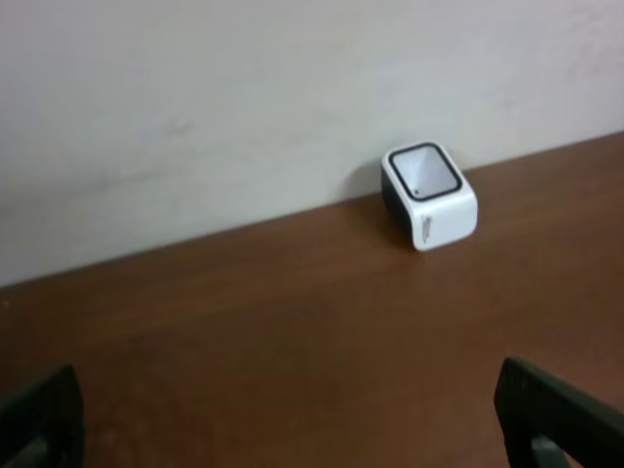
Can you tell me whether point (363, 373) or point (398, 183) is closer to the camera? Point (363, 373)
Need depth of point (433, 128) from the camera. 60.9 cm
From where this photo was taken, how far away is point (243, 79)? 50.1 cm
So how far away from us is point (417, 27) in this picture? 51.3 cm
